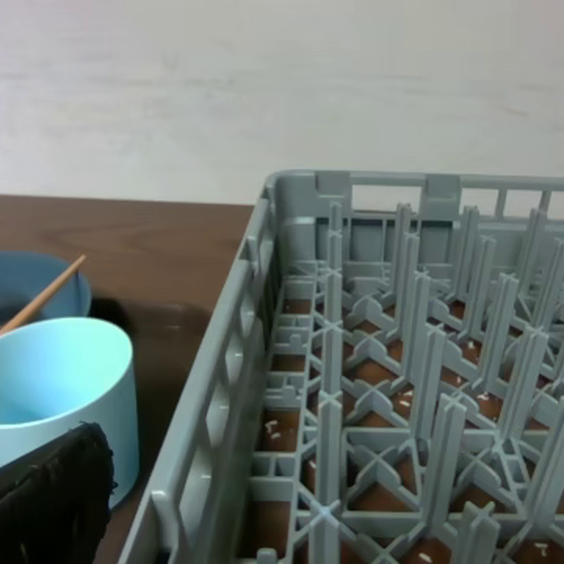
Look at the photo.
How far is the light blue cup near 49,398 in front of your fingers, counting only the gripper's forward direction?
142 mm
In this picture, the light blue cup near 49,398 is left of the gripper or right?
left
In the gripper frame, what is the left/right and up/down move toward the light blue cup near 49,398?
159 mm to the left, 96 mm down
